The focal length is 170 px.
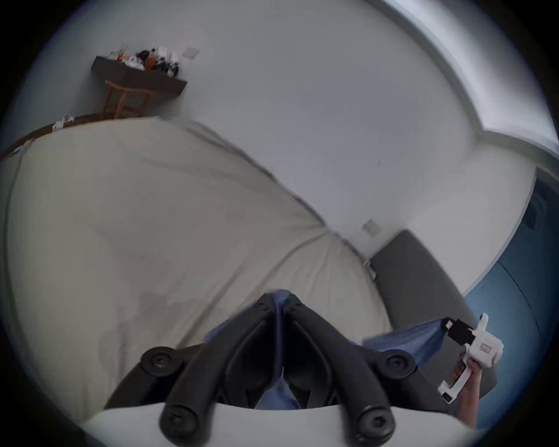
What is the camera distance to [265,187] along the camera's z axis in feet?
3.265

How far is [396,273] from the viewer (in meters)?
1.052

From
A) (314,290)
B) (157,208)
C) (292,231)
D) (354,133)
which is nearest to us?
(157,208)

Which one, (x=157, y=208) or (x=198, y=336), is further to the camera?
(x=157, y=208)

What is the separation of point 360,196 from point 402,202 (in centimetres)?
42.3

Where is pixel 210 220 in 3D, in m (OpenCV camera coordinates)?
(-0.216, -0.011, 0.486)

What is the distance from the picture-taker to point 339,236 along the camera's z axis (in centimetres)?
138.2

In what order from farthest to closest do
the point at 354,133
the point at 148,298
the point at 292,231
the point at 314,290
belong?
the point at 354,133 > the point at 292,231 > the point at 314,290 > the point at 148,298

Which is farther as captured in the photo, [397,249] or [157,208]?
[397,249]

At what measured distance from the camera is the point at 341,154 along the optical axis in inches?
42.38

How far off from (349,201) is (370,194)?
0.190m

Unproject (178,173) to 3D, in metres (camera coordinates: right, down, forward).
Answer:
(-0.373, -0.189, 0.523)

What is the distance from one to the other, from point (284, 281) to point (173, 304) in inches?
13.88

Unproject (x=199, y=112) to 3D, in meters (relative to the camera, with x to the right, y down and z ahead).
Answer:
(-0.636, -0.886, 1.021)

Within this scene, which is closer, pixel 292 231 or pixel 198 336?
pixel 198 336

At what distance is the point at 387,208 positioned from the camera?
1208 mm

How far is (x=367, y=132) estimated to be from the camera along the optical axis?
96.7 cm

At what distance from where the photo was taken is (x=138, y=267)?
244mm

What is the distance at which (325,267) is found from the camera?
795 millimetres

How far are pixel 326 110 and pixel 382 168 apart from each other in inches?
23.57

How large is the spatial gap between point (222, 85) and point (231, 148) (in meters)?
0.534

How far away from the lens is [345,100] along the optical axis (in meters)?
0.885

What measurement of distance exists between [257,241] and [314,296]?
292 mm
